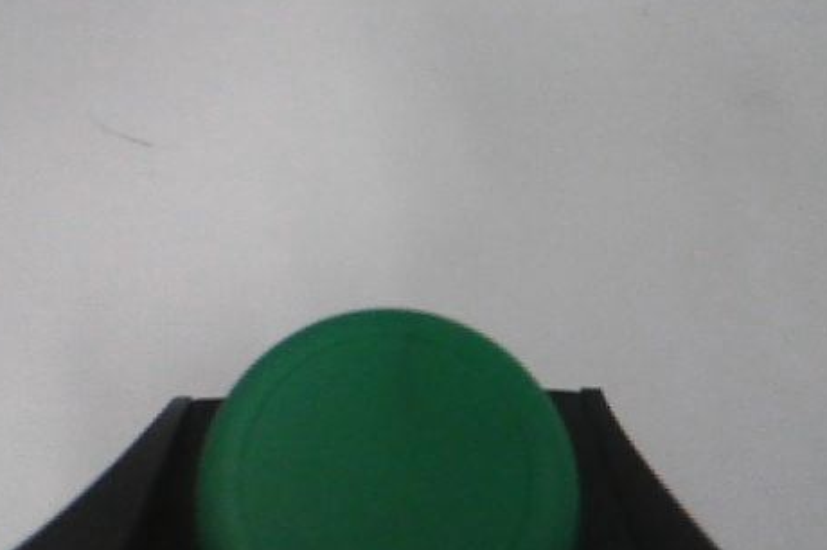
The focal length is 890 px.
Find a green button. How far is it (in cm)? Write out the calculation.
Position in the image: (389, 479)
Edge pixels: (198, 502), (578, 502)
Apparent size = 578 - 198 = 380 px
Real size ≈ 3.5 cm
Depth = focal length × real size / apparent size = 890 × 3.5 / 380 = 8.2 cm
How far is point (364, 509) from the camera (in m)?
0.080
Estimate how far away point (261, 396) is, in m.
0.087
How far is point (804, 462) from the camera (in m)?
0.170
